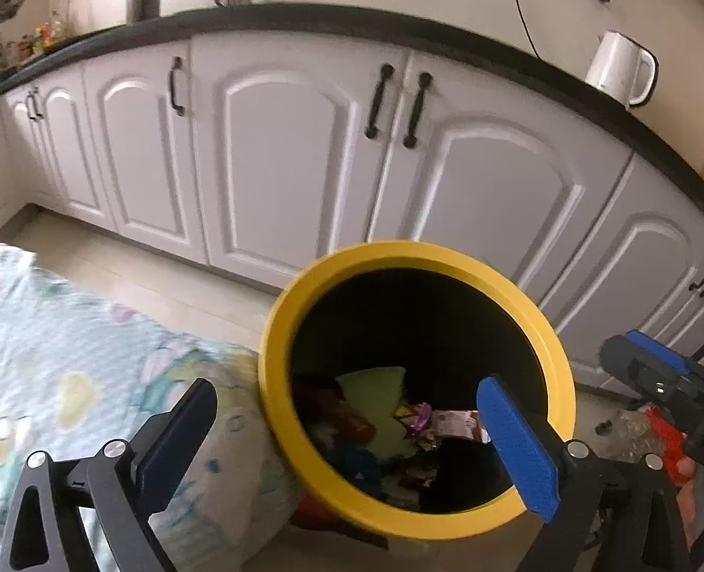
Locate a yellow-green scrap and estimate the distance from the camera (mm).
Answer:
[375,386], 406 mm

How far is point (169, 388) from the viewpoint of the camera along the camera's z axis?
0.462 ft

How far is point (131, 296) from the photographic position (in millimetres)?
811

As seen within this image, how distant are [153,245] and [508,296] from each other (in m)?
0.944

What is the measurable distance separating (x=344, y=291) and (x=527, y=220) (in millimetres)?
387

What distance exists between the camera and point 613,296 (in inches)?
20.68

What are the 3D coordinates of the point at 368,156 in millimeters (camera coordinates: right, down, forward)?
(29, -218, 507)

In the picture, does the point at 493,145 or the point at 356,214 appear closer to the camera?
the point at 493,145

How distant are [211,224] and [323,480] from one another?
68.9 centimetres

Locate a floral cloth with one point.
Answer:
[57,355]

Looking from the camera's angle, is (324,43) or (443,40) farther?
(324,43)

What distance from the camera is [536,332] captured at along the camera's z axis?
280mm

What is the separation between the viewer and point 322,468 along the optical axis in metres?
0.170

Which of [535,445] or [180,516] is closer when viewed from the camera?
[535,445]

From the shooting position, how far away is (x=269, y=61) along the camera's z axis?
1.386 feet

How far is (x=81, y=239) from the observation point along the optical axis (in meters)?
0.900

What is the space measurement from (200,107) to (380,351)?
553 millimetres

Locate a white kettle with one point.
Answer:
(619, 74)

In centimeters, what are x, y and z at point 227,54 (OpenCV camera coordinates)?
(-21.1, -40.5, 42.0)

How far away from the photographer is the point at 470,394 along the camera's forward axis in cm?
36.0
